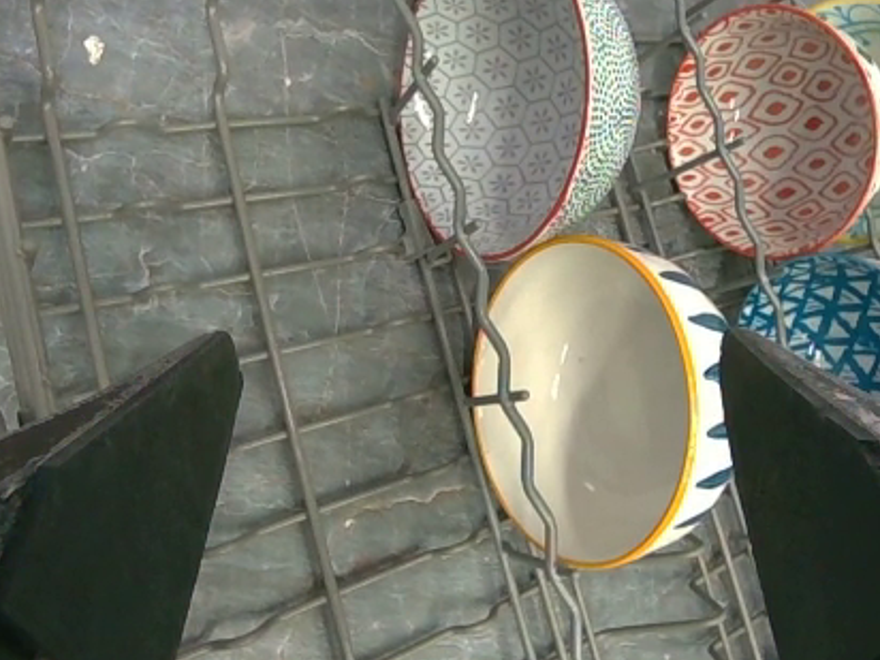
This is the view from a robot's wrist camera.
Relative to where the hand is now, is the white bowl @ 592,398 left or right?
(A) right
(B) left
-> (A)
How far does the arm still need to advance before the fingertips are even with the white bowl @ 592,398?
(A) 6.1 cm
(B) 12.7 cm
(C) 2.9 cm
-> (A)
